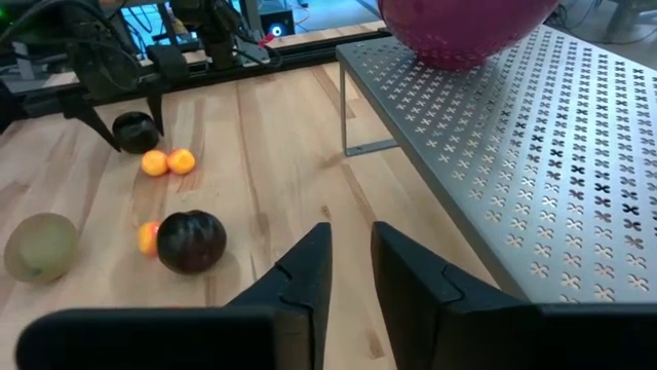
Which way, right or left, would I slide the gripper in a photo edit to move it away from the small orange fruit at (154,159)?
Right.
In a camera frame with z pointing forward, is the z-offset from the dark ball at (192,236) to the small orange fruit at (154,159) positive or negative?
Positive.
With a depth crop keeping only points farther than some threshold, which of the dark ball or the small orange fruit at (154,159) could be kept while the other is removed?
The small orange fruit.
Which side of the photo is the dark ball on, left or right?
Left.
